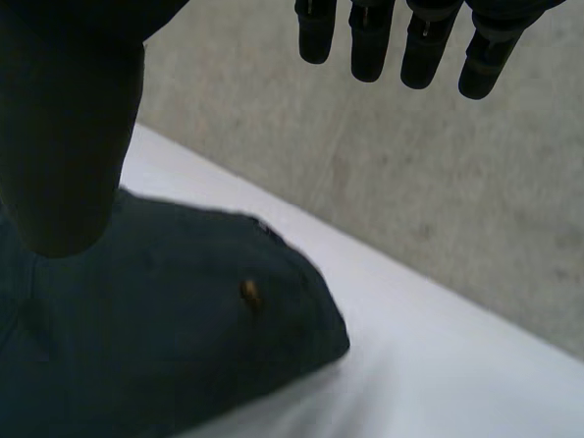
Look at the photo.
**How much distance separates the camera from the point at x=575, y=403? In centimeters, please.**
About 44.7 centimeters

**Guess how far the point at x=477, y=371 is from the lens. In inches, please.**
About 17.0 inches

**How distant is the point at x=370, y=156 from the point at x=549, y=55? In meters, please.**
About 0.290 meters

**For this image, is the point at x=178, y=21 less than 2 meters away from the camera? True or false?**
True

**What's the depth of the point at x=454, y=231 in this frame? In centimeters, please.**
About 62.3 centimeters

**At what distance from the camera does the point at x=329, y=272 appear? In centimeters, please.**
About 52.8 centimeters

